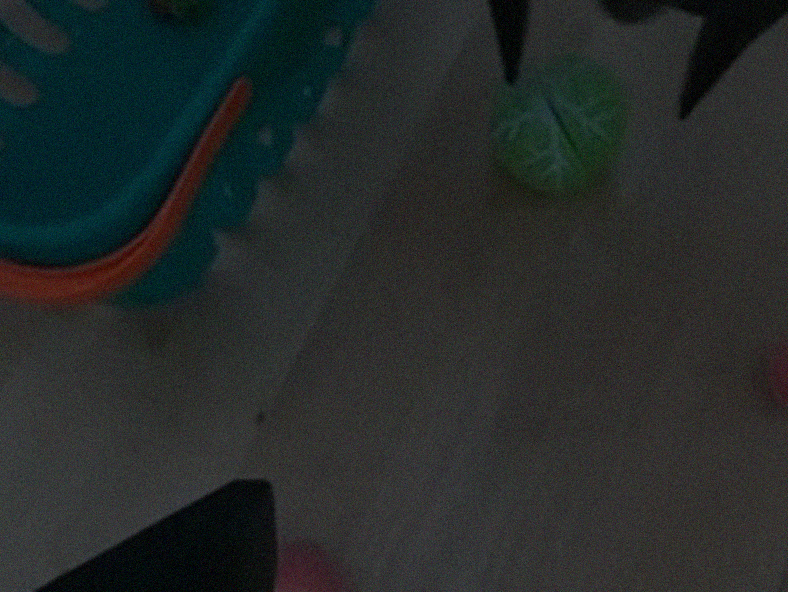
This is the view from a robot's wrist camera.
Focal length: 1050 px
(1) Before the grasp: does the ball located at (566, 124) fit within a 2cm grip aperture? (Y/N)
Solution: N
